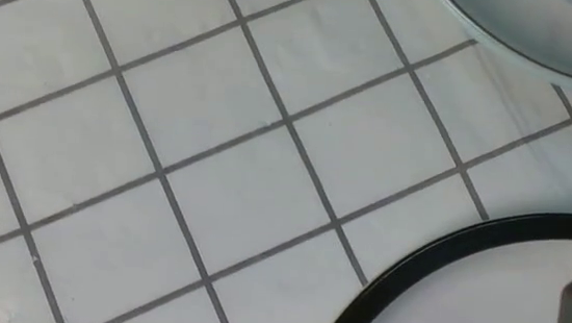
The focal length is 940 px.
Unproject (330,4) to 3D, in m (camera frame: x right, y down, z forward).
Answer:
(0.016, -0.057, 0.337)

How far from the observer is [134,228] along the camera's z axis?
0.311m

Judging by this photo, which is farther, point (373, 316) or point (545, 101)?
point (545, 101)

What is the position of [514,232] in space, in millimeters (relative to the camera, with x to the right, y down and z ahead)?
(74, 23, 306)

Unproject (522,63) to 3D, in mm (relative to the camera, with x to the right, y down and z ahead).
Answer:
(81, -34, 320)

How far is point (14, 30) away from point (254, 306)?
0.413 feet

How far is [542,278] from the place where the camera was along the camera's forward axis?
0.312m

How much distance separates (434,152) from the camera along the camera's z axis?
1.072 ft

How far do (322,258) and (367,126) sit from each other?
0.160 ft

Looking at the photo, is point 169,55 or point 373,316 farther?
point 169,55

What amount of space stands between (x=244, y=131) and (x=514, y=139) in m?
0.095

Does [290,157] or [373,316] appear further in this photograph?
[290,157]

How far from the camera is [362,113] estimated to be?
328 millimetres

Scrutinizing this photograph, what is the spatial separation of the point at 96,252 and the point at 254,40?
0.091 metres

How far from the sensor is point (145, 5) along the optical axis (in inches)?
13.01

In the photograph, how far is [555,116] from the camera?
33.5 centimetres

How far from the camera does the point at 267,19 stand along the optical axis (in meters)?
0.333

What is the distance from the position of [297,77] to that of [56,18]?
8.7cm

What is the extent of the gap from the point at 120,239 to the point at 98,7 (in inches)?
3.25

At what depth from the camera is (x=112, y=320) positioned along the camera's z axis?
0.996 ft

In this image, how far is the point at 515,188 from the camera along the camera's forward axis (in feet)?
1.071
